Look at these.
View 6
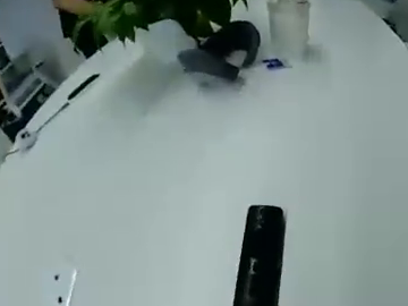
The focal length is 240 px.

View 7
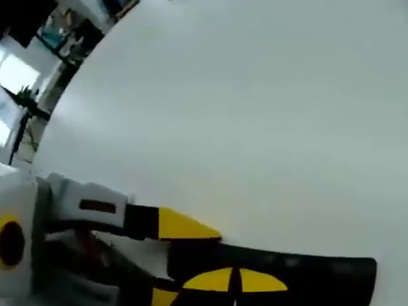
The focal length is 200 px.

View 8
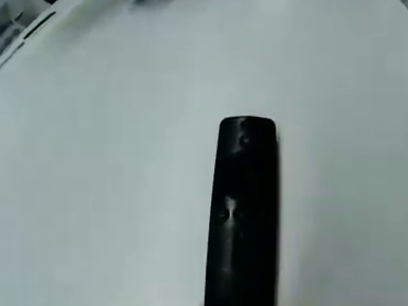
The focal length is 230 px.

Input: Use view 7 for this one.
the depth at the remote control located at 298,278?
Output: 10.1 cm.
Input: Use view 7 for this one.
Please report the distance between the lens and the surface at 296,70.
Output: 17.8 cm.
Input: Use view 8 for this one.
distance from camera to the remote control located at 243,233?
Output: 11.2 cm.
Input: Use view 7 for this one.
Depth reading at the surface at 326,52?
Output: 17.1 cm.
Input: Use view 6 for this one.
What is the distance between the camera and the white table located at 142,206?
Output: 30.0 cm.
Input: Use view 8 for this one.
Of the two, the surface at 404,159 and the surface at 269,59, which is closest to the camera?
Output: The surface at 404,159.
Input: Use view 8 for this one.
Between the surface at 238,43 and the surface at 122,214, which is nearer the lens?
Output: The surface at 122,214.
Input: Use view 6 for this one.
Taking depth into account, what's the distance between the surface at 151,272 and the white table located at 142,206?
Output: 8.9 cm.
